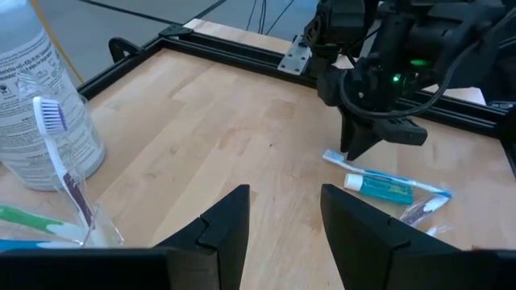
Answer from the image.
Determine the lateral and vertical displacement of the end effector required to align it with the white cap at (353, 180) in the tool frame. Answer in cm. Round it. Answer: Right 12 centimeters, down 12 centimeters
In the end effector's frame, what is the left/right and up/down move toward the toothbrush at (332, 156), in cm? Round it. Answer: Right 10 centimeters, down 10 centimeters
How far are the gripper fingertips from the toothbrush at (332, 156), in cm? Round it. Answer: ~32 centimeters
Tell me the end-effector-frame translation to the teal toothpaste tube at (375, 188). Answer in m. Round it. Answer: Right 0.15 meters, down 0.12 meters, forward 0.23 meters
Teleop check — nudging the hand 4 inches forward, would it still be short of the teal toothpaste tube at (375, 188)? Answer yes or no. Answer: Yes
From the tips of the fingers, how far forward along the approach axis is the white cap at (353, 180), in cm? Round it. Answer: ~24 centimeters
